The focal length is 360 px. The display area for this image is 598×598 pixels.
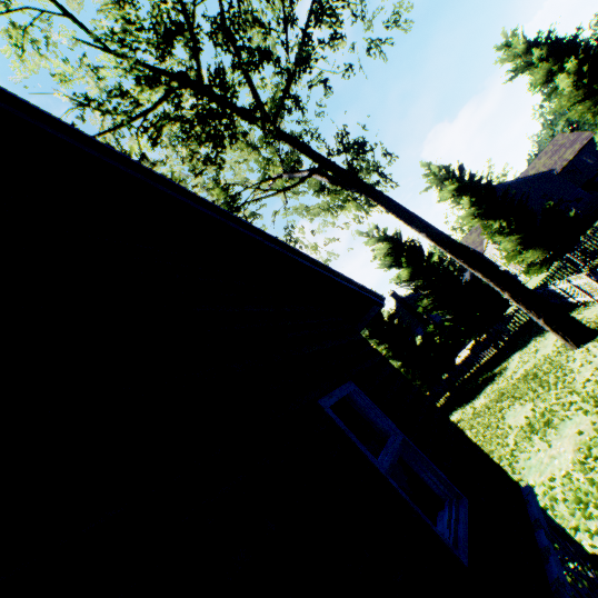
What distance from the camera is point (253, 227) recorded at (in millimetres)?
4482

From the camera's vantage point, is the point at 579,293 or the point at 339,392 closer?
the point at 339,392

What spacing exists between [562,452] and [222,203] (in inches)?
686

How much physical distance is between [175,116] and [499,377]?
1840cm

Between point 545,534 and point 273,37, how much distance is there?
1870 centimetres

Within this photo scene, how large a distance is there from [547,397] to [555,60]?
80.4 feet

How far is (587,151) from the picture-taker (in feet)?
163

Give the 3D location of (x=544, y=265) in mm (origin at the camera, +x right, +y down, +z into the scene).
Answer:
(15823, -2226, 23233)

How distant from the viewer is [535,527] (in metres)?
4.17

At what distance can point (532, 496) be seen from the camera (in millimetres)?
4766

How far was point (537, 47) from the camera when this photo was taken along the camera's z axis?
23.7 meters

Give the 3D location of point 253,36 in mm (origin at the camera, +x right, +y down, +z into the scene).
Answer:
(-1584, -9244, 12169)

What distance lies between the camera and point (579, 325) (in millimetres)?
11280

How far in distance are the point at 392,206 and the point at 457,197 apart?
15554 mm

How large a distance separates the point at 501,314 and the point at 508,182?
2878cm

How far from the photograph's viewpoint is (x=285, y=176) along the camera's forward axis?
18367mm

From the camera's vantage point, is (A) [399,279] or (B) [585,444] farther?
(A) [399,279]

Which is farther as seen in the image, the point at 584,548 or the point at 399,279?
the point at 399,279

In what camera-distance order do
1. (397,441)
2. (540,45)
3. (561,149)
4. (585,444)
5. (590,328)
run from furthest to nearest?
(561,149) → (540,45) → (590,328) → (585,444) → (397,441)

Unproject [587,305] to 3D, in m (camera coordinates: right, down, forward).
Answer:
(11.87, 0.23, 14.90)

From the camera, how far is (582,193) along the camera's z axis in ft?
137

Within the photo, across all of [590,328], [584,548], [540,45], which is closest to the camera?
[584,548]

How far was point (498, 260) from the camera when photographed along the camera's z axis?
5405 centimetres
